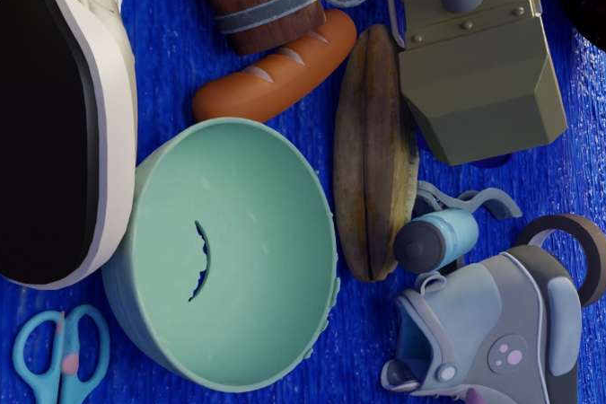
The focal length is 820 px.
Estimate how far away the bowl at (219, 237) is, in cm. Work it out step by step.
Opposite edges: (219, 118), (221, 391)
Actual span parallel to the image plane ~ 15.9 cm
Apparent span = sqrt((221 - 219)**2 + (391 - 118)**2) = 273 px
Depth = focal length * actual span / apparent span = 820 * 15.9 / 273 = 47.8 cm
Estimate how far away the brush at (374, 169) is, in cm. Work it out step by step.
Opposite edges: (374, 24), (374, 281)
Actual span parallel to the image plane ~ 19.5 cm
Apparent span = 281 - 24 = 257 px
Depth = focal length * actual span / apparent span = 820 * 19.5 / 257 = 62.2 cm
